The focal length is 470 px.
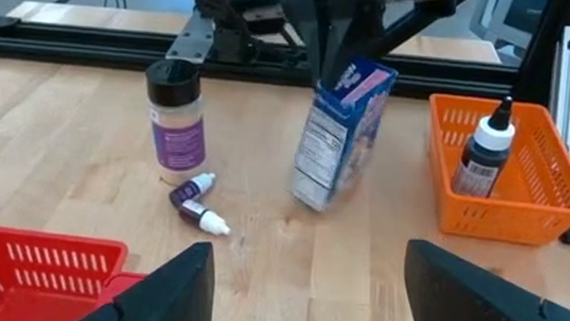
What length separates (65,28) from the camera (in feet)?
2.09

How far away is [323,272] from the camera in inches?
14.92

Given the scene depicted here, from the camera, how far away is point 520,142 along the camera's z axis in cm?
49.0

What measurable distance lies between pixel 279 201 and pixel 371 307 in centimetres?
13.0

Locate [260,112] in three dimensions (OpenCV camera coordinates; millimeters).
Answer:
(-29, -56, 545)

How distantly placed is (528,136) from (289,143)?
244 mm

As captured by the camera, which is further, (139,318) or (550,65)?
(550,65)

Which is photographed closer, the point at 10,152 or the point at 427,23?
the point at 10,152

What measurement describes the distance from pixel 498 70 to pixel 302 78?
0.25 meters

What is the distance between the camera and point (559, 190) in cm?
41.4

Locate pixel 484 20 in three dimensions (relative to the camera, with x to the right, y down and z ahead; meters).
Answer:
(0.775, -0.542, 1.873)

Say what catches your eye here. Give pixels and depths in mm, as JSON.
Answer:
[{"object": "orange bin", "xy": [549, 193], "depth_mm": 427}]

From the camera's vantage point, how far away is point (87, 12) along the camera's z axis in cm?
72.0

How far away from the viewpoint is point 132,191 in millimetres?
436

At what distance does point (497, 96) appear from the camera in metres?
0.58

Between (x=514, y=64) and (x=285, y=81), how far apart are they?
0.999ft

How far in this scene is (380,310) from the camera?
35.5 cm

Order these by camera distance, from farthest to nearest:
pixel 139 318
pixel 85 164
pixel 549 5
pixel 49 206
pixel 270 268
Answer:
pixel 549 5 > pixel 85 164 > pixel 49 206 > pixel 270 268 > pixel 139 318
